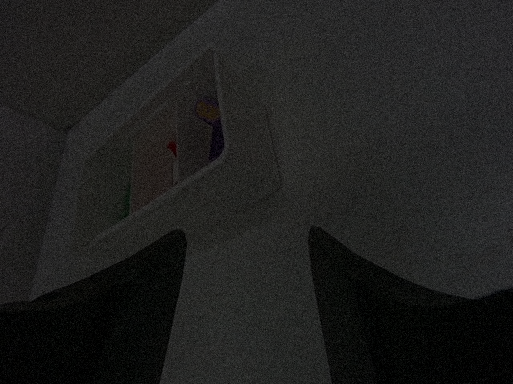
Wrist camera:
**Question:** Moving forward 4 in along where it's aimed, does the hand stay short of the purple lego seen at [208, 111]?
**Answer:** Yep

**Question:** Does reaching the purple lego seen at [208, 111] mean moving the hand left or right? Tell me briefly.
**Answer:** My answer: left.

